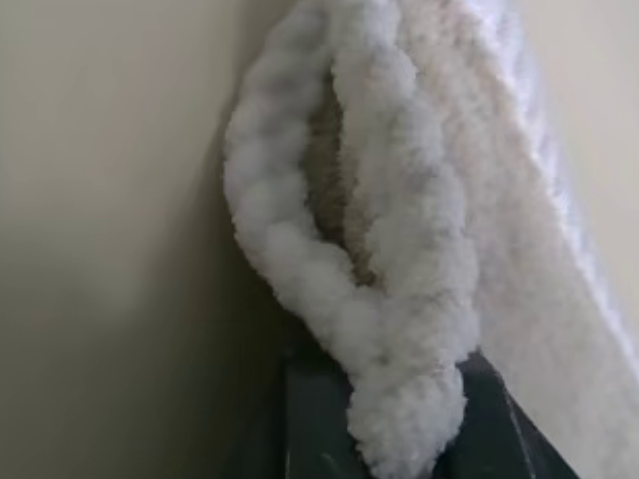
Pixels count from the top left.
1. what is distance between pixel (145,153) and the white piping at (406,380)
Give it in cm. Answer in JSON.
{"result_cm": 3.8}
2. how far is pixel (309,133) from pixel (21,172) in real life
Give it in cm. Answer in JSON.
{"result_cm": 3.5}
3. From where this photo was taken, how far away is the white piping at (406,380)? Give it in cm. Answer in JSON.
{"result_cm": 6.9}
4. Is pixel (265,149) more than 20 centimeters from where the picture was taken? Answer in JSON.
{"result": false}
